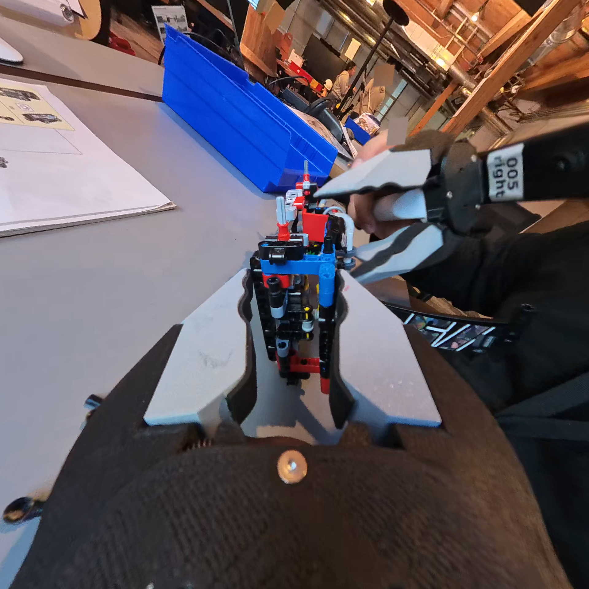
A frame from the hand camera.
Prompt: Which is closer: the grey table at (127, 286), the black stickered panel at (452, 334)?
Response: The grey table

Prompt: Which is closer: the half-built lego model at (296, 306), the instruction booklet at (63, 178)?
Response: The half-built lego model

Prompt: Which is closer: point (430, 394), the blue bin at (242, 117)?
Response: Point (430, 394)

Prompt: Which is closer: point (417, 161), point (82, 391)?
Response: Point (82, 391)

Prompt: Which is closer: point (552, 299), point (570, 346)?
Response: Point (570, 346)

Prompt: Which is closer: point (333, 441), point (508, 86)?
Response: Point (333, 441)

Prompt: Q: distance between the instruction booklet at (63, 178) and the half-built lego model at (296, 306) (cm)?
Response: 22.9 cm

